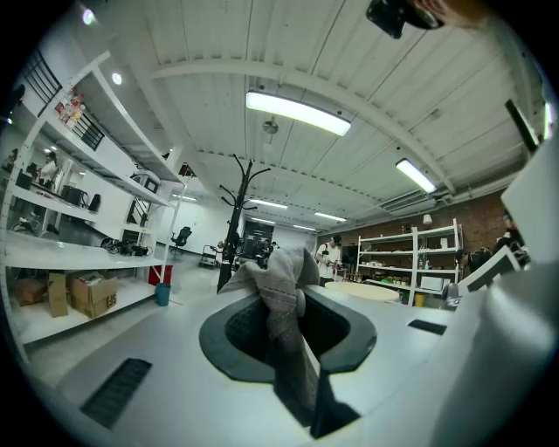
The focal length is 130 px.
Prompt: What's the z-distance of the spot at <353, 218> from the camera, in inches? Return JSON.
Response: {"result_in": 183.8}

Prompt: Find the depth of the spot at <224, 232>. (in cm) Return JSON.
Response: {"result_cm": 478.3}

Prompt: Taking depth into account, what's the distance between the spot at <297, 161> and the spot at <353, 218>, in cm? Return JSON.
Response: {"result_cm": 346.0}

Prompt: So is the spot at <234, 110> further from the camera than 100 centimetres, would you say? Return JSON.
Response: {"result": true}

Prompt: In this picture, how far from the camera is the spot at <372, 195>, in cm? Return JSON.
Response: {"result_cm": 299.4}

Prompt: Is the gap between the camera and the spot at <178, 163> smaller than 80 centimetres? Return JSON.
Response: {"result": false}

